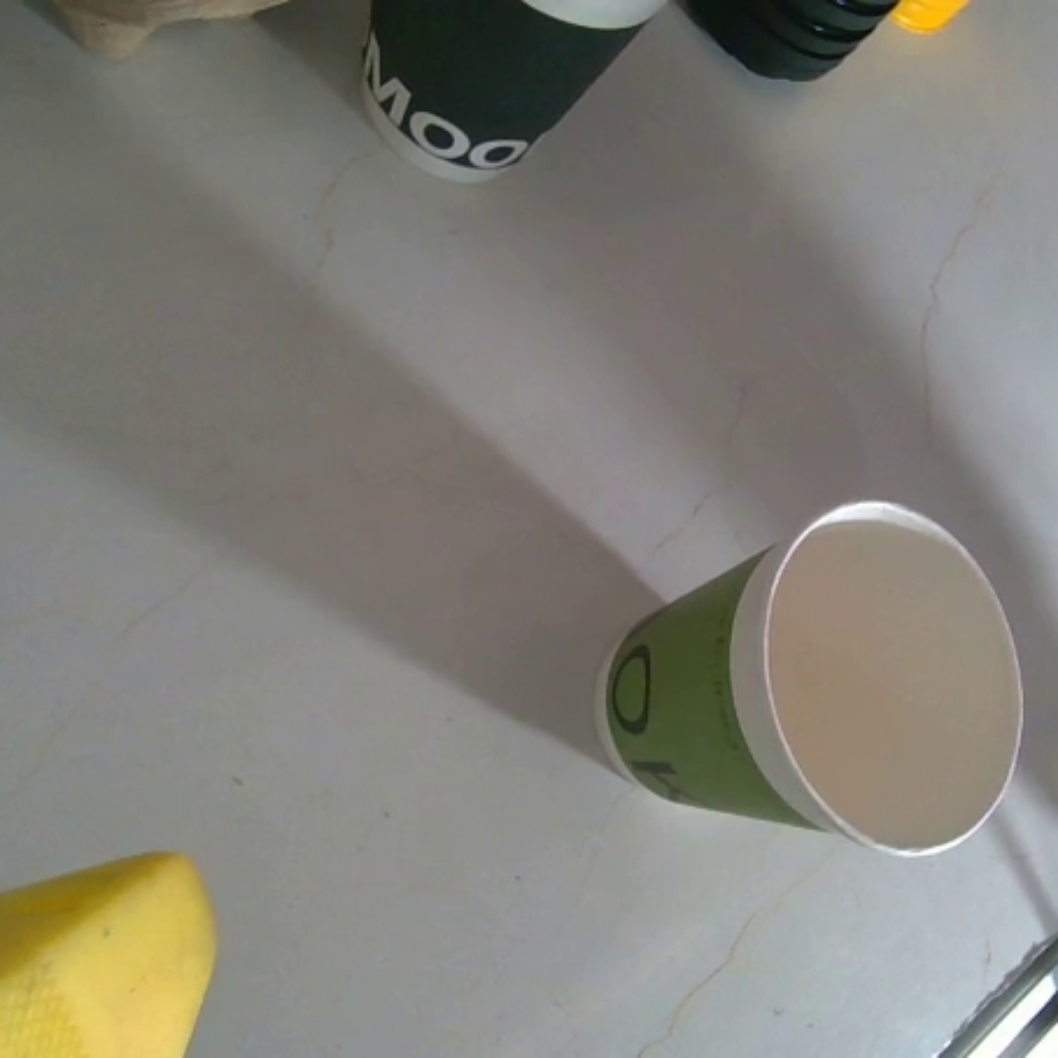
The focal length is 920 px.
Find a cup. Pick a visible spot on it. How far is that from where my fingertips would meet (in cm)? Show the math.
Where the fingertips would meet: at (657, 899), depth ≈ 9.4 cm
Cup: at (830, 688), depth ≈ 28.1 cm
Forward = object depth - fingertip depth = 28.1 - 9.4 = 18.7 cm
Right of the fingertips ≈ 5.6 cm
Down from the fingertips ≈ 0.5 cm
Distance = sqrt(forward^2 + right^2 + down^2) = sqrt(18.7^2 + 5.6^2 + 0.5^2) = 19.5 cm
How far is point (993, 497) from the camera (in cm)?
43.0
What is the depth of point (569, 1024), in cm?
27.6
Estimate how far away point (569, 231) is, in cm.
34.3
